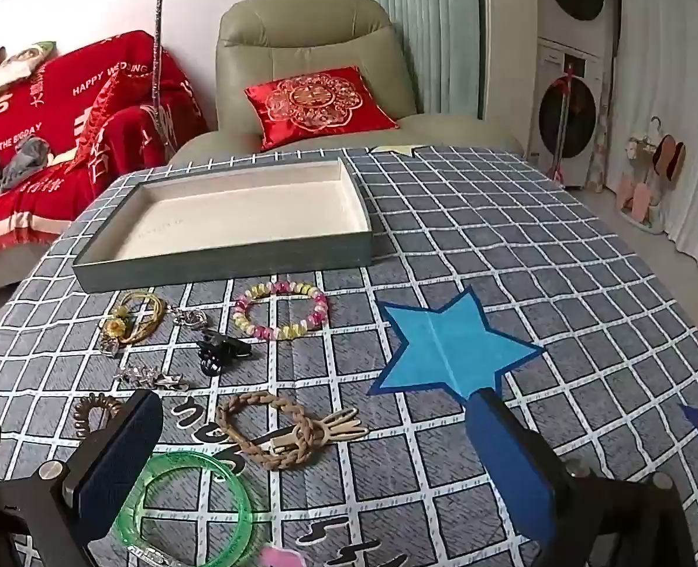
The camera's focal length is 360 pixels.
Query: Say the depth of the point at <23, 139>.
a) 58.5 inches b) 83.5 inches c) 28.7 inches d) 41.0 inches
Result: d) 41.0 inches
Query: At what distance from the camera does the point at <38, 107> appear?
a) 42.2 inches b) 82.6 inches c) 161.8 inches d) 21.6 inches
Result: a) 42.2 inches
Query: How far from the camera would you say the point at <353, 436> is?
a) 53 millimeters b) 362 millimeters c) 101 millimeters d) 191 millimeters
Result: d) 191 millimeters
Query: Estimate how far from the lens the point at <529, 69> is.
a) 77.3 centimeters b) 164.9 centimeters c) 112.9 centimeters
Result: c) 112.9 centimeters
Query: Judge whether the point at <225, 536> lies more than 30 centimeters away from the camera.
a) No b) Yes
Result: a) No
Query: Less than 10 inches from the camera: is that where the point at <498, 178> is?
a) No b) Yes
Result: a) No
